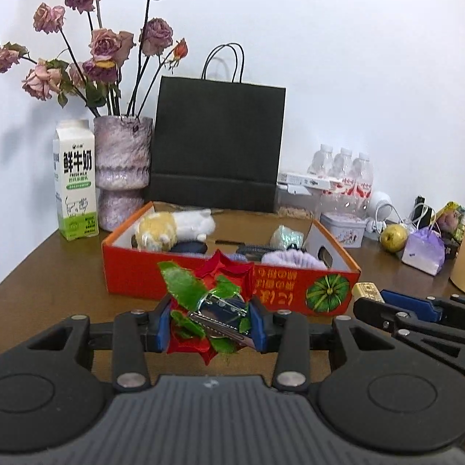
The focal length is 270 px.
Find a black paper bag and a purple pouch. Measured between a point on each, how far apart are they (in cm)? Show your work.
Black paper bag: pixel (217, 147), depth ≈ 52.0 cm
Purple pouch: pixel (424, 247), depth ≈ 47.5 cm
Gap across the image ≈ 50.6 cm
Depth gap = 52.0 - 47.5 = 4.5 cm
Distance = √(gap across the image² + depth gap²) = √(50.6² + 4.5²) = 50.8 cm
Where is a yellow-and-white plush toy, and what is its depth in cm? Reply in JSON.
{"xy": [173, 226], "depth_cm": 41.2}
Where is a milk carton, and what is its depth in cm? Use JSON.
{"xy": [75, 179], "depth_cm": 46.8}
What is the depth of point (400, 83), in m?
0.585
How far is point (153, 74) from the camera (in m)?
0.552
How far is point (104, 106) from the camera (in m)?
0.475
